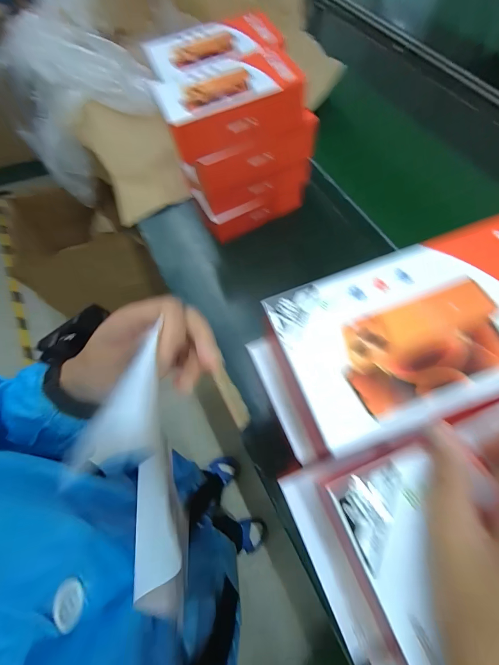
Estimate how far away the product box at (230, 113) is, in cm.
38.8
